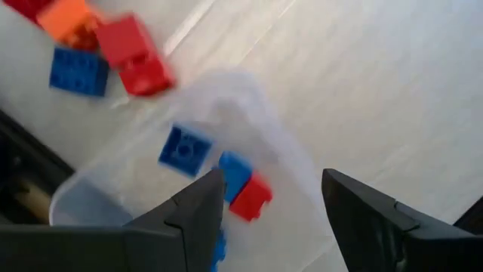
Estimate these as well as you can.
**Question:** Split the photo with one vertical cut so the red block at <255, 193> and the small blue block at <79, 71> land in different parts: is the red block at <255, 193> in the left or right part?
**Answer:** right

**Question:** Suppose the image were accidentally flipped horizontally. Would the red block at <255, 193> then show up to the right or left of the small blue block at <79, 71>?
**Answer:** left

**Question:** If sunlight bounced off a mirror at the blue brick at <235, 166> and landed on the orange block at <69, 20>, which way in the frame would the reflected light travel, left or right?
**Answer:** left

